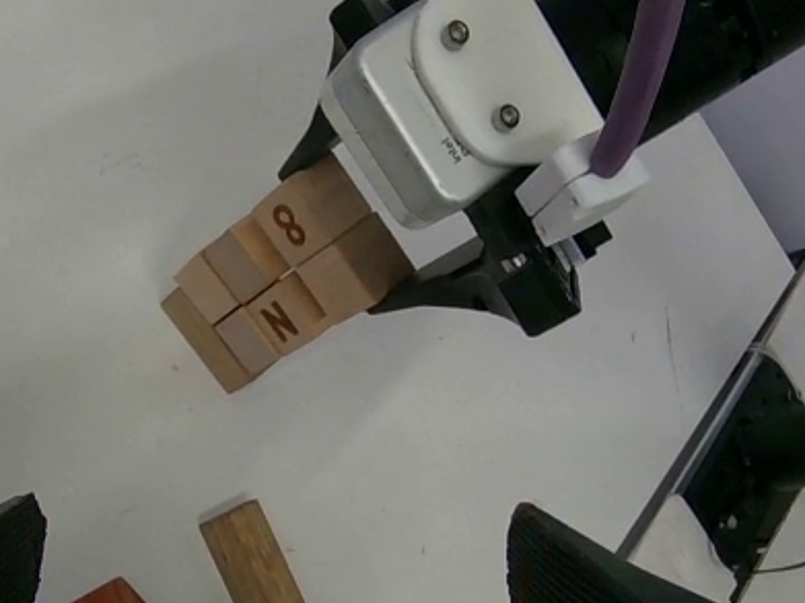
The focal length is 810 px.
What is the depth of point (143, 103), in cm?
44.0
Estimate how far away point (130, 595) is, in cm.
36.7
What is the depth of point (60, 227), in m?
0.400
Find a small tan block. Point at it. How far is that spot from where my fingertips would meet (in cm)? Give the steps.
Where the fingertips would meet: pixel (269, 514), depth ≈ 14.9 cm
Small tan block: pixel (357, 270), depth ≈ 32.1 cm
Forward = object depth − fingertip depth = 32.1 − 14.9 = 17.2 cm
Right of the fingertips ≈ 2.8 cm
Down from the fingertips ≈ -7.7 cm
Distance = √(forward² + right² + down²) = √(17.2² + 2.8² + (-7.7)²) = 19.1 cm
